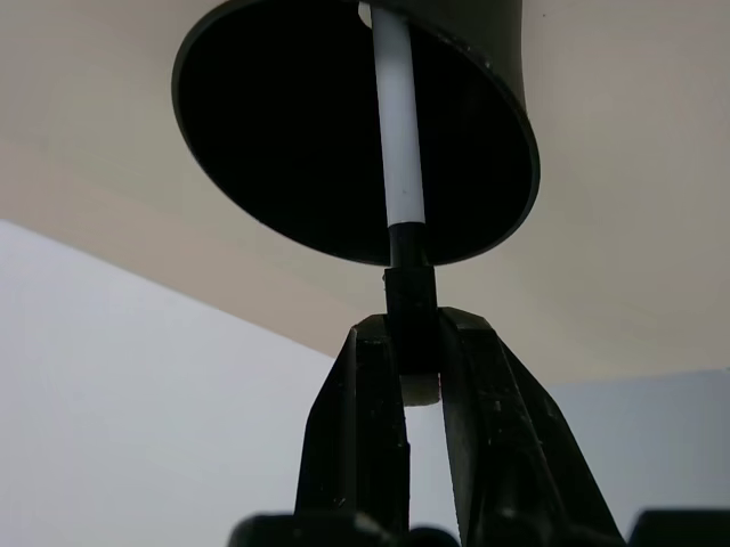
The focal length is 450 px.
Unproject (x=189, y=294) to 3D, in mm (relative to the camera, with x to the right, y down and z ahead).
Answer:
(-248, 27, 632)

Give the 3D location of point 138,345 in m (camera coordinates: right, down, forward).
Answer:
(-0.283, 0.087, 0.555)

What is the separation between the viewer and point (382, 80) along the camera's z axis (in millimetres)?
110

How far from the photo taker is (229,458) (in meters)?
0.591

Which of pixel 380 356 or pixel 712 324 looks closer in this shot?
pixel 380 356

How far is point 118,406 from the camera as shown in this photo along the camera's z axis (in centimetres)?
53.1

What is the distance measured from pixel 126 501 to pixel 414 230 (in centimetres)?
57.3

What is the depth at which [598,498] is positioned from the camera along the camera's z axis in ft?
0.195

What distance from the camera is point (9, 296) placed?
493mm

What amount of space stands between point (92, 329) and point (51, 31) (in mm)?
355

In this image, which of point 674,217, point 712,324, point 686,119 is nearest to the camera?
point 686,119

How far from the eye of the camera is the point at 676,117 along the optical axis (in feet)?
0.795

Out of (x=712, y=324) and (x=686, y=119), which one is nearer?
(x=686, y=119)

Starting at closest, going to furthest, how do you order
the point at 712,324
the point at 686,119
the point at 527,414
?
1. the point at 527,414
2. the point at 686,119
3. the point at 712,324

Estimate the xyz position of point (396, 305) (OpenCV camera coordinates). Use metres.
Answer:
(0.007, 0.007, 0.098)

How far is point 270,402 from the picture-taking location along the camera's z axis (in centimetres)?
63.2

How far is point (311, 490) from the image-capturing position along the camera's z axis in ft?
0.199

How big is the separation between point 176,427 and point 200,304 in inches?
6.29

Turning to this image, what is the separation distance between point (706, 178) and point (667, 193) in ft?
0.074

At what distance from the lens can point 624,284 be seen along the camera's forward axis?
0.404 m

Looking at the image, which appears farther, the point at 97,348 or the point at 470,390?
the point at 97,348

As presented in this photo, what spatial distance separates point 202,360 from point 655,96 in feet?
1.819

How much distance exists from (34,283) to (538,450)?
601mm
